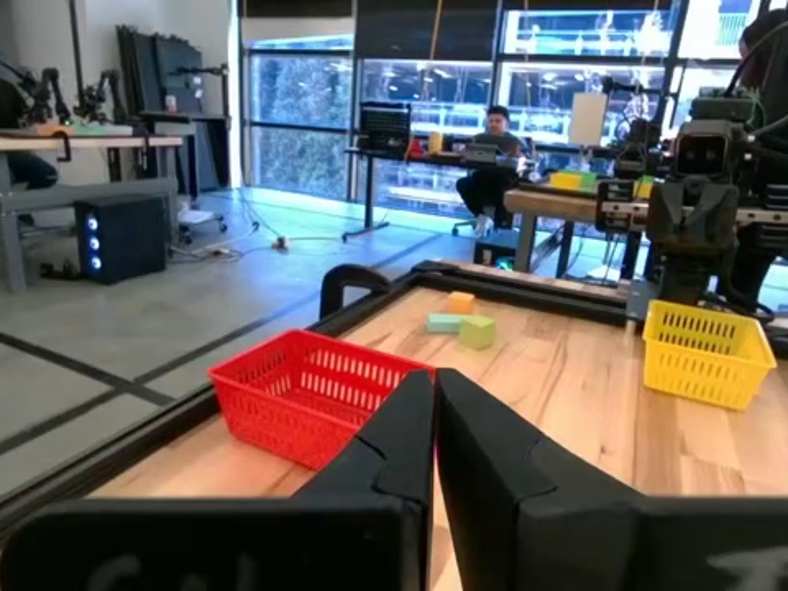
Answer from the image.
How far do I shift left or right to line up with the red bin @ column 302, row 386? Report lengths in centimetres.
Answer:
left: 8.5
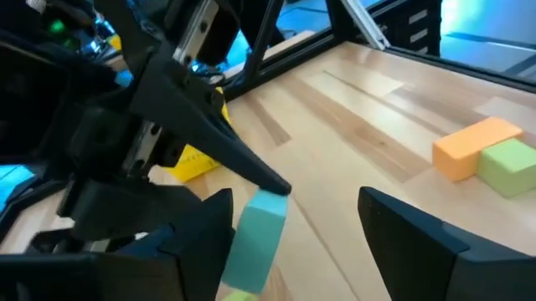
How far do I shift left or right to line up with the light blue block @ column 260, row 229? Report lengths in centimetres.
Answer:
left: 1.4
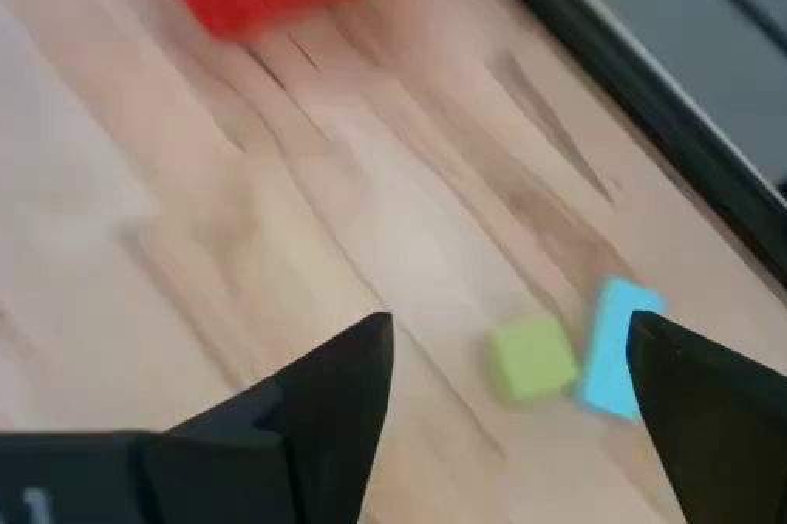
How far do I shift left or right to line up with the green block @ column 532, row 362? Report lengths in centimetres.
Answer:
right: 1.9
